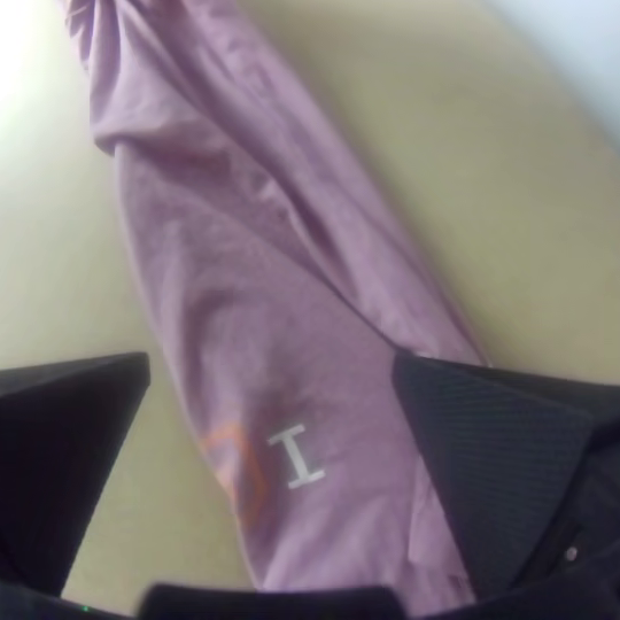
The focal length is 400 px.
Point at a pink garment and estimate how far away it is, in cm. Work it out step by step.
Pixel: (286, 280)
Edges: (160, 342), (414, 247)
Apparent span = sqrt((414 - 160)^2 + (342 - 247)^2) = 271 px
True span ≈ 14.4 cm
Depth = focal length * true span / apparent span = 400 * 14.4 / 271 = 21.3 cm
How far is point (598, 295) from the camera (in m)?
0.197
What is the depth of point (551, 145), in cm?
23.4
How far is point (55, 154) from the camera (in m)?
0.233
